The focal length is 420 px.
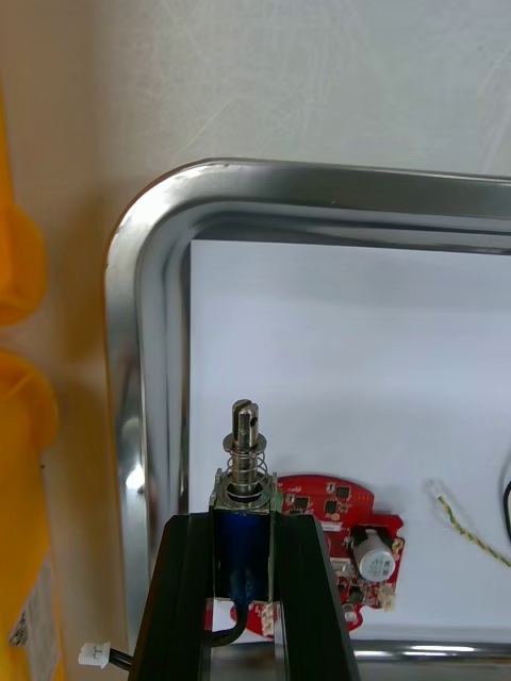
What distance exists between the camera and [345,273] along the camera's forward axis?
157mm

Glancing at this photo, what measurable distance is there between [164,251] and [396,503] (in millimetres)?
156

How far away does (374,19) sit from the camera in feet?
0.431

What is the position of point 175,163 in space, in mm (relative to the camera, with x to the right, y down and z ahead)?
(-24, -58, 144)

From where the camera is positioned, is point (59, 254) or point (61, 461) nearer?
point (59, 254)

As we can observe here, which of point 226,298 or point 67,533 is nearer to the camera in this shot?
point 226,298

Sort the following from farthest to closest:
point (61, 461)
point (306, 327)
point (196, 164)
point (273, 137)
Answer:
point (61, 461) → point (306, 327) → point (273, 137) → point (196, 164)

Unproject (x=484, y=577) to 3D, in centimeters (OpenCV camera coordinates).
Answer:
(12.3, 12.7, 21.2)

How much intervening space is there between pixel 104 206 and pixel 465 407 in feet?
0.545

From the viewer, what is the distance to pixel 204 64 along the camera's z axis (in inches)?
5.30

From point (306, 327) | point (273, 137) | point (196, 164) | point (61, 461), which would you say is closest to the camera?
point (196, 164)

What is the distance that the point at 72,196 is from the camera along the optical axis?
148 mm

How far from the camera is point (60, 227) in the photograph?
0.151m

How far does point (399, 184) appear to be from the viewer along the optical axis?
0.118 metres

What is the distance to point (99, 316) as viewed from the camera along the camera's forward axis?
0.534 feet

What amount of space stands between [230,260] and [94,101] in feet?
0.227

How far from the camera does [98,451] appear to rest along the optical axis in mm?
184

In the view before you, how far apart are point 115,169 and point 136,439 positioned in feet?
0.311

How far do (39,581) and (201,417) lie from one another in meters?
0.107

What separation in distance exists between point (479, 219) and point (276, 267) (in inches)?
2.64

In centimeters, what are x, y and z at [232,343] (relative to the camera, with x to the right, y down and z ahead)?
(-0.5, 0.5, 16.5)

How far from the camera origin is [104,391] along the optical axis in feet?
0.570
